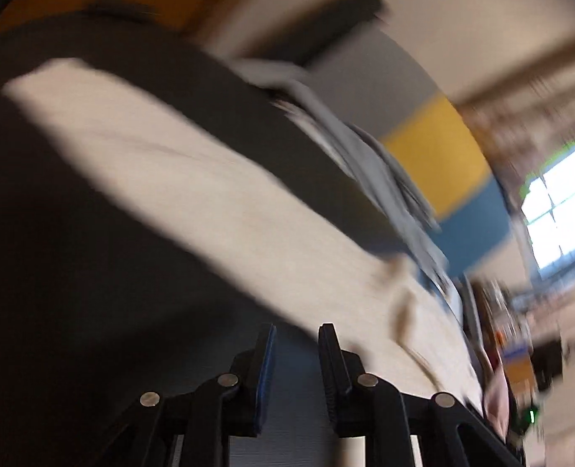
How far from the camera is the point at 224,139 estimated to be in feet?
0.85

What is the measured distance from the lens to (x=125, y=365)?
10.0cm

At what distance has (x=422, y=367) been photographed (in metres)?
0.26

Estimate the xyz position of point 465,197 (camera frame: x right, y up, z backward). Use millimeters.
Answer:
(734, 171, -883)

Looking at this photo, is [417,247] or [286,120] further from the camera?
[417,247]

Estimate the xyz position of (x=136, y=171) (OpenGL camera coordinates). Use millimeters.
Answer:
(-113, 50, -166)

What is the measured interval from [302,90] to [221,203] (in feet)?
2.16

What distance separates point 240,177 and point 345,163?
1.733ft

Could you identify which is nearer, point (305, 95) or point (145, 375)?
point (145, 375)

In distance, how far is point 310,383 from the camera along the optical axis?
16.9 centimetres

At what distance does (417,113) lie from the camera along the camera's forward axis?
0.79 metres

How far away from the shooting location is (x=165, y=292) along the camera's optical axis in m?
0.14

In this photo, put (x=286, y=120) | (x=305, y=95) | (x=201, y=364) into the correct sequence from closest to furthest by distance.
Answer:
(x=201, y=364) < (x=286, y=120) < (x=305, y=95)

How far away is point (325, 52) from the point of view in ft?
2.49

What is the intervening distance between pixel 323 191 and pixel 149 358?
0.952 feet

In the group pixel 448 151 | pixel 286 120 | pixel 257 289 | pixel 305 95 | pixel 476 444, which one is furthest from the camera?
pixel 448 151

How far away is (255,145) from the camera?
294mm

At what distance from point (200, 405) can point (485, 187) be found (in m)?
1.21

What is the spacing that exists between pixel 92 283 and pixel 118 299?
18 mm

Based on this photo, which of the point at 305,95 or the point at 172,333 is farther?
the point at 305,95

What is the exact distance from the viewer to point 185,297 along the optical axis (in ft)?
0.47

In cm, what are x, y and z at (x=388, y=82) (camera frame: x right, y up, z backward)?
(35.6, 55.9, -77.0)

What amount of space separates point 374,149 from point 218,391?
0.88m
